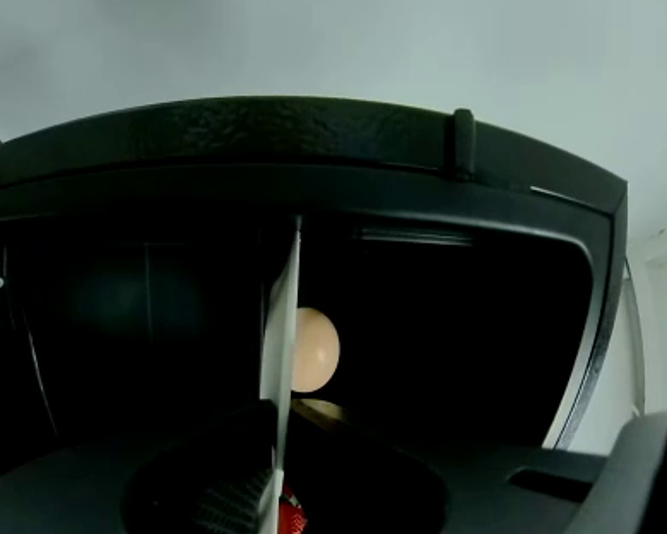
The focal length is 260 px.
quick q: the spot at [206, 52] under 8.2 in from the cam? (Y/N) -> N
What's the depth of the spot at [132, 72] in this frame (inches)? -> 12.2 in
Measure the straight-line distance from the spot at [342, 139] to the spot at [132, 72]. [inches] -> 20.8 in
